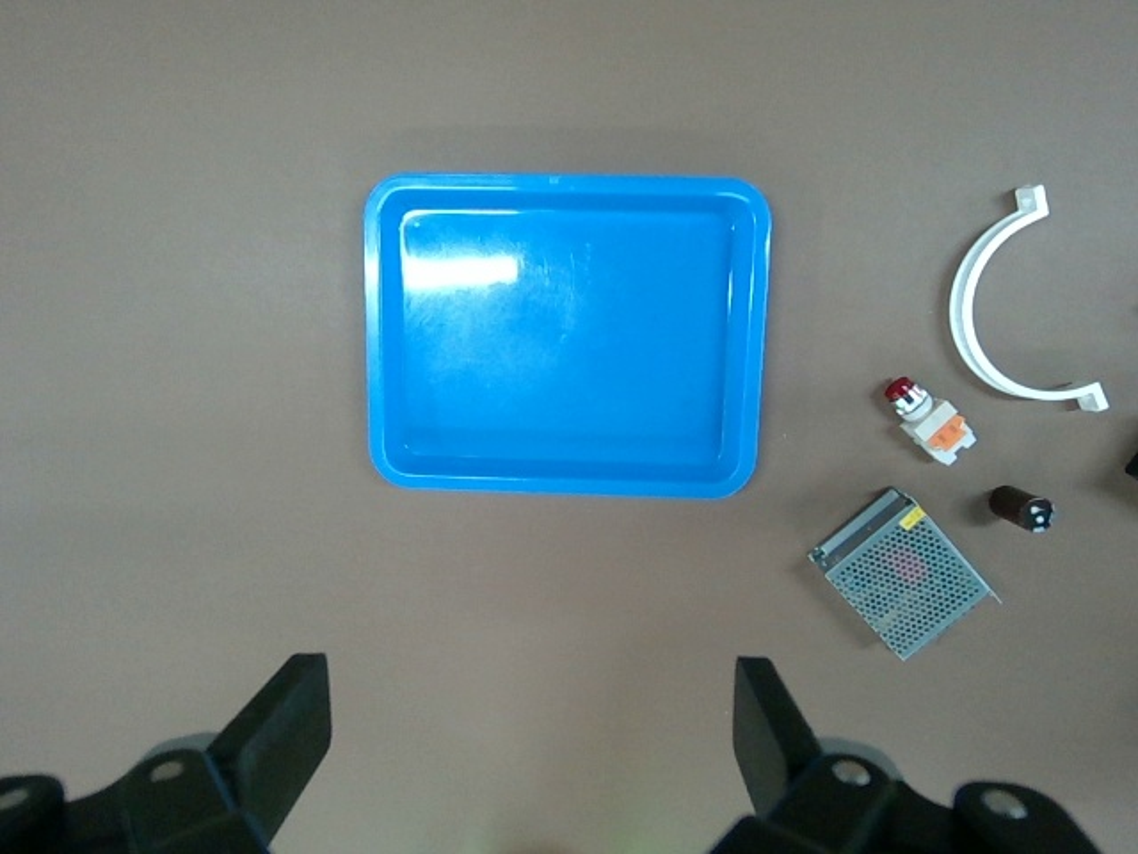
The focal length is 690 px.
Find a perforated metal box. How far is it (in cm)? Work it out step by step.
Pixel: (891, 561)
Opposite edges: (854, 519), (947, 627)
Apparent size = sqrt((947 - 854)**2 + (627 - 519)**2) = 143 px
True size ~ 12.2 cm
Distance from the camera = focal length * true size / apparent size = 690 * 12.2 / 143 = 58.9 cm
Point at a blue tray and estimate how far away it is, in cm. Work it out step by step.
Pixel: (566, 321)
Opposite edges: (366, 329), (762, 339)
Apparent size = sqrt((762 - 366)**2 + (339 - 329)**2) = 396 px
True size ~ 33.4 cm
Distance from the camera = focal length * true size / apparent size = 690 * 33.4 / 396 = 58.2 cm
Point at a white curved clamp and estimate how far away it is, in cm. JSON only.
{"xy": [1028, 196], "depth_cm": 55.4}
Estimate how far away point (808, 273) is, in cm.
58.7
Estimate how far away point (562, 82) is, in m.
0.567
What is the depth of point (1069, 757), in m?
0.656
